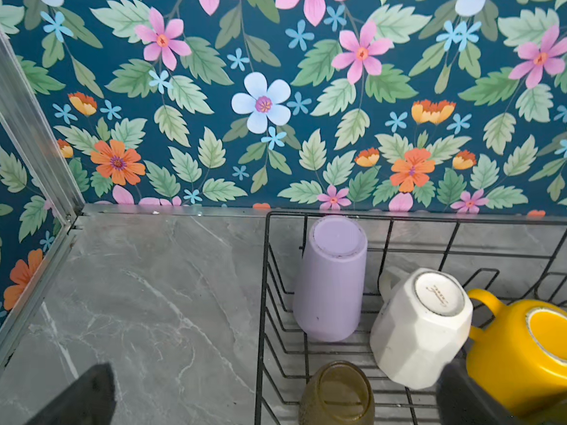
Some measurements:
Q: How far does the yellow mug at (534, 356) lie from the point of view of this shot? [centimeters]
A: around 28.6 cm
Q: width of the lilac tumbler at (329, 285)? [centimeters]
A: around 6.9 cm
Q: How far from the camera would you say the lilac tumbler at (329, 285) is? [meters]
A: around 0.339 m
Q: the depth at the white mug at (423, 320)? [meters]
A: around 0.298 m
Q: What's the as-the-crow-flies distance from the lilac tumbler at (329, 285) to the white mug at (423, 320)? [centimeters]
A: around 9.2 cm
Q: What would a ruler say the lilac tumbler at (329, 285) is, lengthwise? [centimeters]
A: around 14.4 cm
